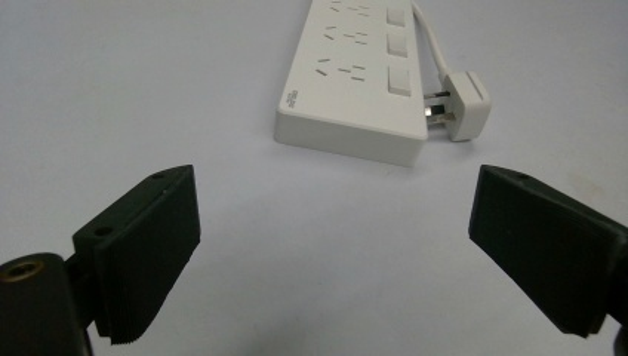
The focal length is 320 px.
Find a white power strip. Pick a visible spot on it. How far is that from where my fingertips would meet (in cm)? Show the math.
Where the fingertips would meet: pixel (343, 196), depth ~ 11.2 cm
White power strip: pixel (351, 107), depth ~ 18.4 cm
Ahead = object depth - fingertip depth = 18.4 - 11.2 = 7.2 cm
Right of the fingertips ~ 1.2 cm
Down from the fingertips ~ -4.7 cm
Straight-line distance = sqrt(ahead**2 + right**2 + down**2) = sqrt(7.2**2 + 1.2**2 + (-4.7)**2) = 8.7 cm
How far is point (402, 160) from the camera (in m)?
0.189
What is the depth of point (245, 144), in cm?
19.0
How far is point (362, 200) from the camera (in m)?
0.175
